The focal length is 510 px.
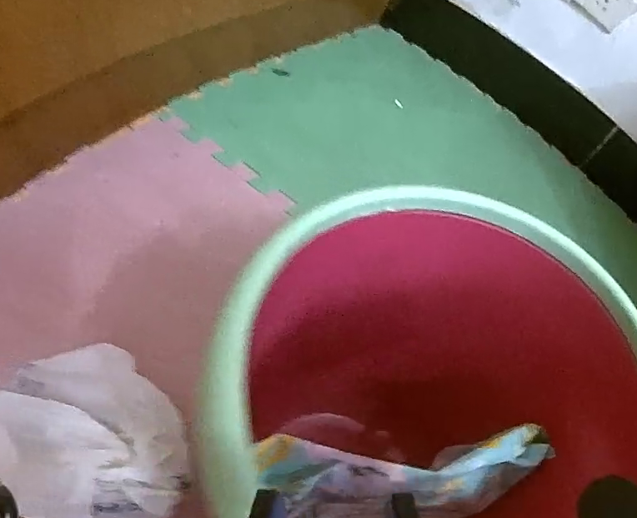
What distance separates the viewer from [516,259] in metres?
0.274

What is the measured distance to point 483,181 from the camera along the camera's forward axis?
71.1 centimetres

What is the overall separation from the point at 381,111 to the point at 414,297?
491 millimetres

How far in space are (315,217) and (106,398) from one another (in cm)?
23.4

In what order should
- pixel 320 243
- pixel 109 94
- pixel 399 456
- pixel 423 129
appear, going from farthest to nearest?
1. pixel 423 129
2. pixel 109 94
3. pixel 399 456
4. pixel 320 243

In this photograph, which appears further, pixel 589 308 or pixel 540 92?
pixel 540 92

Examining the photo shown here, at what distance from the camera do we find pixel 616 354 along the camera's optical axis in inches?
9.77

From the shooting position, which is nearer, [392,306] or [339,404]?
[392,306]

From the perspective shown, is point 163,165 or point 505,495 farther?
point 163,165

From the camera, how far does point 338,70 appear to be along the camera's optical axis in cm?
77.3

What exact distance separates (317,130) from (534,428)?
0.486 metres

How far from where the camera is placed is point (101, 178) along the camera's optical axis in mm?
521

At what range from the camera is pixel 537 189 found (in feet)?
2.468

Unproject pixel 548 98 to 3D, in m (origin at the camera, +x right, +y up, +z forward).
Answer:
(0.398, 0.306, 0.821)

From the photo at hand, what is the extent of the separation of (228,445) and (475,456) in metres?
0.161

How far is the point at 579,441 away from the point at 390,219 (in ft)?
0.577

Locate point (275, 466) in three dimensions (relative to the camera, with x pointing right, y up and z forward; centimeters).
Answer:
(-2.2, -10.4, 24.1)

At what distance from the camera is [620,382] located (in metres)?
0.246

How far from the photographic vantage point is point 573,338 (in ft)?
0.891

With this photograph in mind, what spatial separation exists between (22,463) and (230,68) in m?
0.562

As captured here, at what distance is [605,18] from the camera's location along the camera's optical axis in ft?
2.225

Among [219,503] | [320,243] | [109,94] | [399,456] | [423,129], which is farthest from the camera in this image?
[423,129]

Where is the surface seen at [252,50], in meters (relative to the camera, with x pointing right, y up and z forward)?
(-0.093, 0.302, 0.686)
